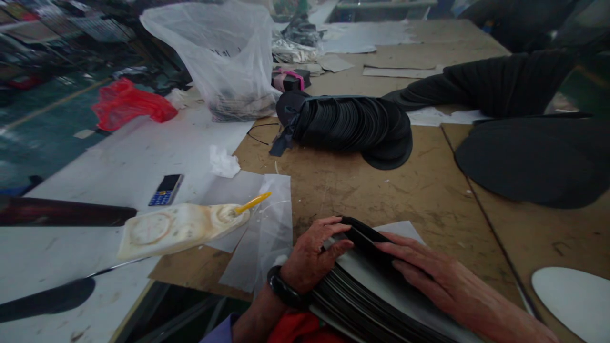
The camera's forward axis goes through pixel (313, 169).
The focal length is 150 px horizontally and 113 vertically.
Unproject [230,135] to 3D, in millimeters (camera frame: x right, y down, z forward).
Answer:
(-325, -176, 581)

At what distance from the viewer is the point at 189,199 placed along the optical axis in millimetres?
440

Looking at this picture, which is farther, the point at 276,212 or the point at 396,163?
the point at 396,163

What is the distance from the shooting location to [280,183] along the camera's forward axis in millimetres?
431

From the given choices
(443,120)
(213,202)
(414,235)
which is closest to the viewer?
(414,235)

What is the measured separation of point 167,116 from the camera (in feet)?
2.12

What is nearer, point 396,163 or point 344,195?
point 344,195

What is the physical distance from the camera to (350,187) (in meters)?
0.42

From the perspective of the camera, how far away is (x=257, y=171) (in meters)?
0.47

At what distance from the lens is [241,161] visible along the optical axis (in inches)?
19.76

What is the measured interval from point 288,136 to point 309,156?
4.29 inches

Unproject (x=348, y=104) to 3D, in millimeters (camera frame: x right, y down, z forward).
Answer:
(98, -245, 424)

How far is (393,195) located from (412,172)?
0.397 feet

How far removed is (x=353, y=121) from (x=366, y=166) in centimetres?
18.3

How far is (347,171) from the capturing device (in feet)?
1.49

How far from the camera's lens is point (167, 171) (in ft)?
1.62

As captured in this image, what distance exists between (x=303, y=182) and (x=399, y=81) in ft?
2.61

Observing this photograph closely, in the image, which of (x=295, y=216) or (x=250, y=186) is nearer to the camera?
(x=295, y=216)

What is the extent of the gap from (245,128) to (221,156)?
9.71 inches

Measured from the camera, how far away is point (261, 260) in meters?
0.33

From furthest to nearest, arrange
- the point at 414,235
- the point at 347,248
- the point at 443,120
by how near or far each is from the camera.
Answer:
the point at 443,120, the point at 414,235, the point at 347,248

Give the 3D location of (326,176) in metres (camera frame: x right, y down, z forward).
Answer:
(0.036, 0.028, 0.449)

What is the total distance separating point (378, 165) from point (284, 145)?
0.33m
